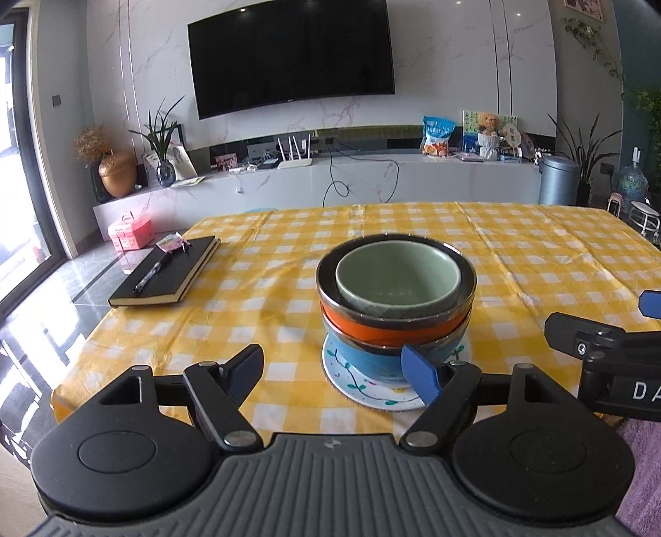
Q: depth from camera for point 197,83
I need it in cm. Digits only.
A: 143.6
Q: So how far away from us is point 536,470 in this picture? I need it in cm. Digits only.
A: 4.1
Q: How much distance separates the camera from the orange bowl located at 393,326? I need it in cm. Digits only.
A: 18.3
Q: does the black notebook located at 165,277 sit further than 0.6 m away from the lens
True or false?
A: False.
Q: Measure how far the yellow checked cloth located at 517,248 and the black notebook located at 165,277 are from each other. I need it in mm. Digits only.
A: 566
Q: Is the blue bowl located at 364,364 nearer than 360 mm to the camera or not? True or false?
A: True.
